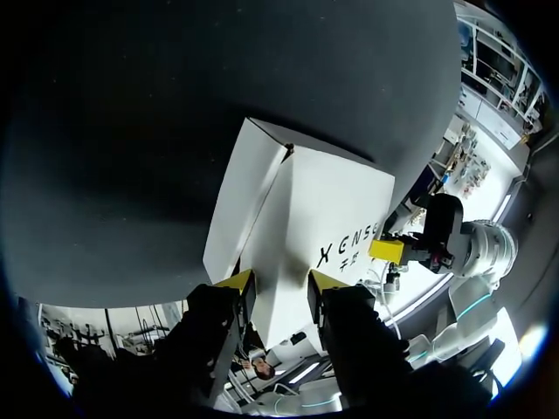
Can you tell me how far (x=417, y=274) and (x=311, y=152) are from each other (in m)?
4.872

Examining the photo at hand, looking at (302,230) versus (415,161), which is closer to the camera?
(302,230)

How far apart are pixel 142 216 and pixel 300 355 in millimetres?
5996

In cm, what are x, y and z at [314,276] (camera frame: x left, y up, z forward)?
(-1.8, -3.9, 9.4)

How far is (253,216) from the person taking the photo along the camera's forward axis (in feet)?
0.321

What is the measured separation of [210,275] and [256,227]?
0.282 ft

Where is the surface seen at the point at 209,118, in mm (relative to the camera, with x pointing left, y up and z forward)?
(38, 46, 85)

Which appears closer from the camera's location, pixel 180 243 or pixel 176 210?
pixel 176 210

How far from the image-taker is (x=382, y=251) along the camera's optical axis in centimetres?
19.2

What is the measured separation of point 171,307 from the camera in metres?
0.720

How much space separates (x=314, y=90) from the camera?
0.345ft

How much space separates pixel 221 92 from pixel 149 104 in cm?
3.7

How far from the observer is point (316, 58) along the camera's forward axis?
8.7 centimetres

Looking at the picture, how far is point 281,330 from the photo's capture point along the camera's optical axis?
111 mm

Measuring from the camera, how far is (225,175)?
0.373ft

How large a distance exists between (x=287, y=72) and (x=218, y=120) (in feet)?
0.160

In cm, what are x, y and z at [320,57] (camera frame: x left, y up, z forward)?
(-2.5, 9.4, 8.8)

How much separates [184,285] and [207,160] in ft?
0.522

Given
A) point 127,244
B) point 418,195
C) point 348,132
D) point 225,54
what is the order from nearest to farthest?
point 225,54 → point 127,244 → point 348,132 → point 418,195

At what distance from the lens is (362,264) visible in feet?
0.661

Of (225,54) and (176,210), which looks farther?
(176,210)

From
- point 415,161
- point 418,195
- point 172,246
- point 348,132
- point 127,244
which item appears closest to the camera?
point 127,244

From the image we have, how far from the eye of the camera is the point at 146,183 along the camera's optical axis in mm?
86
